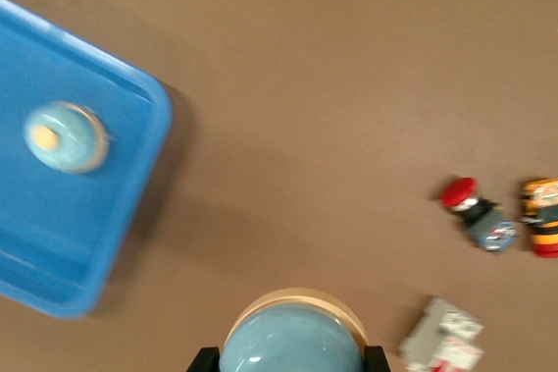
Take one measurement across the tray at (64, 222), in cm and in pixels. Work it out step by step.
Actual size ~ 25.7 cm
Edges: (85, 42), (85, 313)
Size in the image = 313 - 42 = 271 px
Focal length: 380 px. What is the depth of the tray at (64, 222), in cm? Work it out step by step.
Depth = focal length * actual size / size in the image = 380 * 25.7 / 271 = 36.0 cm
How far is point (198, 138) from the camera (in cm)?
37.8
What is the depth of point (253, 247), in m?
0.403
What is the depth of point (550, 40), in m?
0.362
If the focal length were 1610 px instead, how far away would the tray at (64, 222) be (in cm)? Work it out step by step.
Depth = focal length * actual size / size in the image = 1610 * 25.7 / 271 = 152.7 cm
